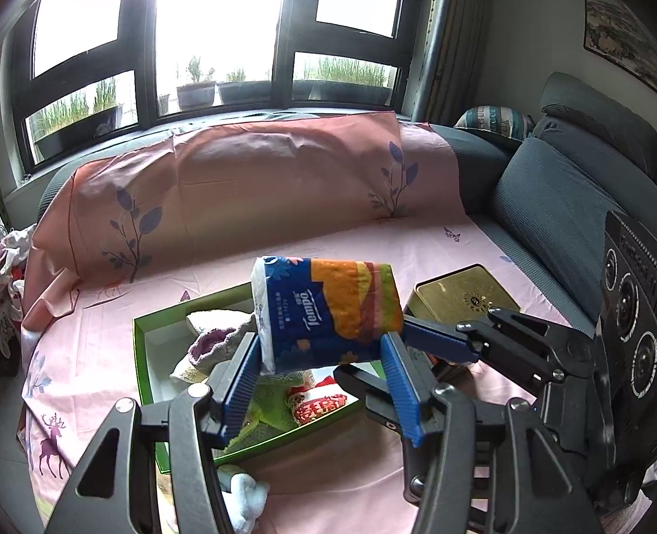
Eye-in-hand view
Question: Can you tell me which is farther away, the blue-and-orange plastic-wrapped Tempo tissue pack at [326, 311] or the open green cardboard box at [145, 365]? Answer in a sentence.
Answer: Of the blue-and-orange plastic-wrapped Tempo tissue pack at [326, 311] and the open green cardboard box at [145, 365], the one with the larger depth is the open green cardboard box.

Question: The spot at pixel [488, 204] and the spot at pixel [318, 233]: which of them is farther from the lens? Answer in a sentence.
Answer: When the spot at pixel [488, 204] and the spot at pixel [318, 233] are compared by camera distance, the farther is the spot at pixel [488, 204].

Question: Could you tell me how far apart the open green cardboard box at [145, 365] and the blue-and-orange plastic-wrapped Tempo tissue pack at [326, 311] really are? Reply in plain English.
Answer: Straight-line distance, the open green cardboard box at [145, 365] to the blue-and-orange plastic-wrapped Tempo tissue pack at [326, 311]: 28.0 centimetres.

Question: Compared with the spot at pixel [276, 323], is the spot at pixel [229, 193] closer to the camera? Return a boolean.
Answer: False

Question: How far away from the viewer does the spot at pixel [437, 146] sit? Answer in a sentence.
Answer: Measured from the camera, the spot at pixel [437, 146] is 62.8 centimetres away.

Question: Depth estimate for the spot at pixel [193, 128], please. Answer in a sentence.
Answer: The spot at pixel [193, 128] has a depth from the camera of 44.5 centimetres.

Question: So how far away from us is the spot at pixel [182, 114] in this picture? Answer in a sentence.
Answer: Looking through the camera, the spot at pixel [182, 114] is about 84.2 centimetres away.

Question: Work out how far the spot at pixel [488, 204] is from the spot at pixel [193, 128]. Answer in a sentence.
Answer: The estimated distance from the spot at pixel [193, 128] to the spot at pixel [488, 204] is 88.8 centimetres.

